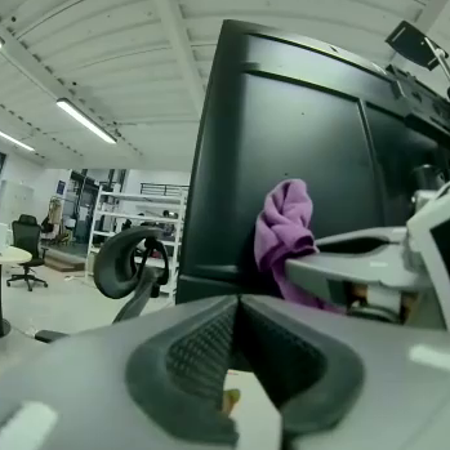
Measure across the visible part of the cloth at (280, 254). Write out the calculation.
Real span ≈ 5.5 cm
Edge pixels: (254, 262), (315, 245)
Apparent span = sqrt((315 - 254)^2 + (262 - 245)^2) = 63 px
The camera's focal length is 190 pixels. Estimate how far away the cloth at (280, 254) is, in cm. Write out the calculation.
Distance from the camera = focal length * real span / apparent span = 190 * 5.5 / 63 = 16.6 cm
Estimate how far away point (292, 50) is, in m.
0.339
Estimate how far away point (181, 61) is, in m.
1.503
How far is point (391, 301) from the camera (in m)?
0.083
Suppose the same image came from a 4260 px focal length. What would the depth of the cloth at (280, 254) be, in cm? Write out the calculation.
Distance from the camera = focal length * real span / apparent span = 4260 * 5.5 / 63 = 371.9 cm
